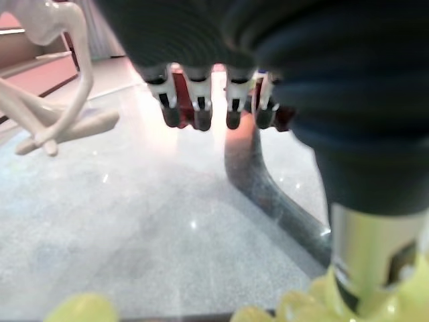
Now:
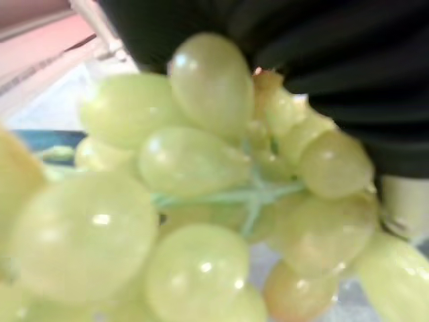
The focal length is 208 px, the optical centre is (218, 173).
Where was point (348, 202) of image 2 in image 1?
out of view
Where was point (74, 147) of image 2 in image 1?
out of view
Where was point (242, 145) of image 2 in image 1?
out of view
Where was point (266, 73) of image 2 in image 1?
out of view
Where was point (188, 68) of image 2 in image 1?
out of view
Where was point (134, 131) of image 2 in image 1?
out of view
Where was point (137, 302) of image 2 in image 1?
out of view
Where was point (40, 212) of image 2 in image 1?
out of view
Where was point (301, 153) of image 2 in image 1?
out of view
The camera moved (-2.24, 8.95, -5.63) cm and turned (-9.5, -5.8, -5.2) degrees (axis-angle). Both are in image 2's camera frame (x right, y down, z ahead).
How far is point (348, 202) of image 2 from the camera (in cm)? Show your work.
In image 1: out of view, so can't triangulate
Depth ≈ 7.6 cm
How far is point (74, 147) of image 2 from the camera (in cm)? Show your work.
In image 1: out of view, so can't triangulate
Depth ≈ 18.8 cm
